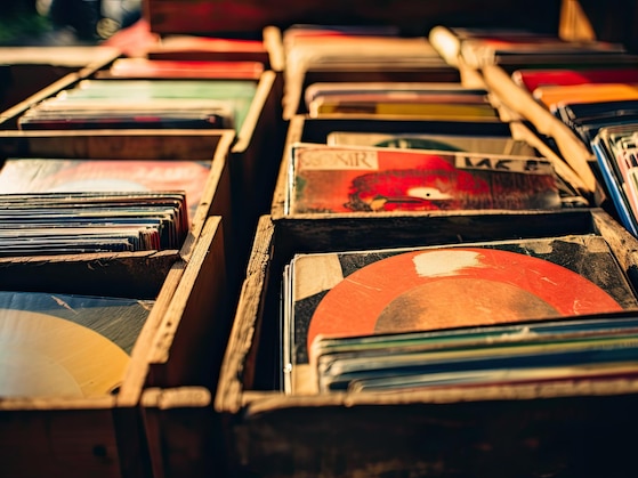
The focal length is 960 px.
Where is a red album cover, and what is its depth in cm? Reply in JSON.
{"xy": [414, 180], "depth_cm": 111.1}
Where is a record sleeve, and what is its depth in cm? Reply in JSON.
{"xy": [449, 290], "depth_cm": 89.2}
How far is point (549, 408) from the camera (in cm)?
72.3
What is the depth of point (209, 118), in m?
1.25
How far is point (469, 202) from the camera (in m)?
1.09
